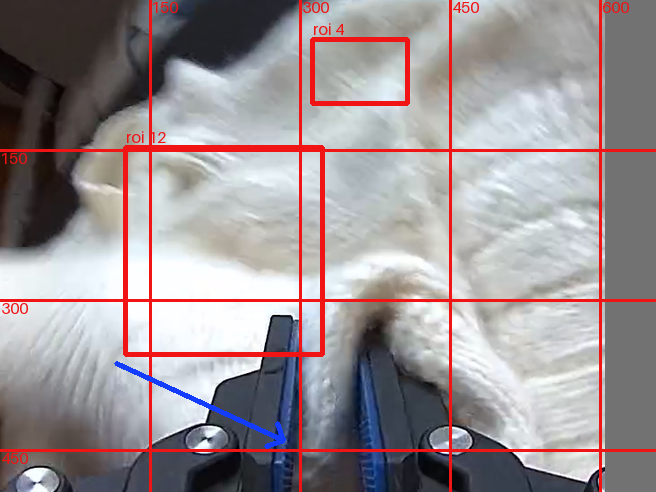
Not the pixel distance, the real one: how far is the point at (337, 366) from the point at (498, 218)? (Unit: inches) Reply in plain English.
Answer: distance from the point at (337, 366) to the point at (498, 218) is roughly 2.3 in
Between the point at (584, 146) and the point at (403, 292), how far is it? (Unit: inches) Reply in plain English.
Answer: As the crow flies, the point at (403, 292) to the point at (584, 146) is 2.6 in.
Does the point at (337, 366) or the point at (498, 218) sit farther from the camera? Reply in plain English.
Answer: Seen from the camera, of the point at (337, 366) and the point at (498, 218) the further one is the point at (498, 218).
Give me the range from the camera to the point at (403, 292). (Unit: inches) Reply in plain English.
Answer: The camera sees the point at (403, 292) at a depth of 4.4 in.
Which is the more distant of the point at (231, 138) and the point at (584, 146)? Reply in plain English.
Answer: Measured from the camera, the farther of the point at (231, 138) and the point at (584, 146) is the point at (231, 138).
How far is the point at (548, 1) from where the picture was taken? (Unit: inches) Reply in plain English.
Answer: From the viewpoint of this photo, the point at (548, 1) is 5.3 in away.
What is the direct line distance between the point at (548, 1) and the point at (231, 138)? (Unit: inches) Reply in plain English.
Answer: Measured in 3D, the distance from the point at (548, 1) to the point at (231, 138) is 4.7 in.
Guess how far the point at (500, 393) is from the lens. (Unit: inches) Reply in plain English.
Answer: In camera coordinates, the point at (500, 393) has a depth of 4.0 in.
